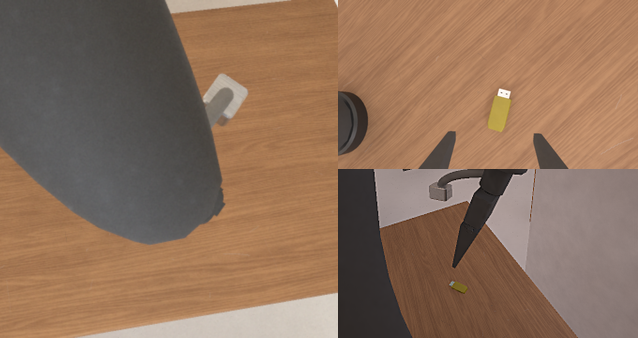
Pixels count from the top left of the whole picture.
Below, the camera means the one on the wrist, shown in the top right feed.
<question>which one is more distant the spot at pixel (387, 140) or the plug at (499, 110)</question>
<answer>The spot at pixel (387, 140)</answer>
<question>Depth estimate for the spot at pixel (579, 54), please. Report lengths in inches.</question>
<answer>8.7 inches</answer>
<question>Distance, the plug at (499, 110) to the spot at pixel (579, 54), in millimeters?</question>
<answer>111 millimeters</answer>
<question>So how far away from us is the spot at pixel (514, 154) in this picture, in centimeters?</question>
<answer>22.7 centimeters</answer>
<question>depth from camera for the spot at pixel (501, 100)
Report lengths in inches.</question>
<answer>9.0 inches</answer>
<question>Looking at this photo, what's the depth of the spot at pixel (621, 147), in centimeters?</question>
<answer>20.4 centimeters</answer>
